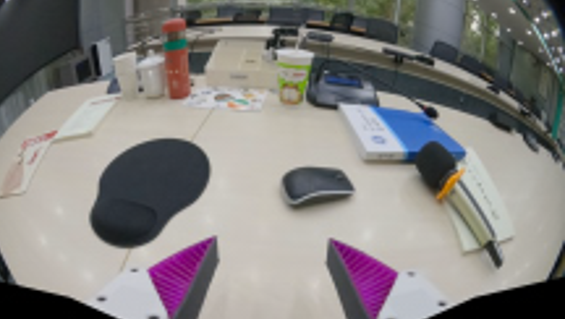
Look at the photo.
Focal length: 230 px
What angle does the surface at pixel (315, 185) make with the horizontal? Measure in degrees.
About 5 deg.
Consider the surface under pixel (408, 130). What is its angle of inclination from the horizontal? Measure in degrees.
About 2 deg.
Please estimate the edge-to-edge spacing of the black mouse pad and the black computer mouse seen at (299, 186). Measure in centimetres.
About 11.1 cm.
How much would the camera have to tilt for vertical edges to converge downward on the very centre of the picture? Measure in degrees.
About 51 deg.
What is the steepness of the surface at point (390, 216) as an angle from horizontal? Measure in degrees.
About 0 deg.
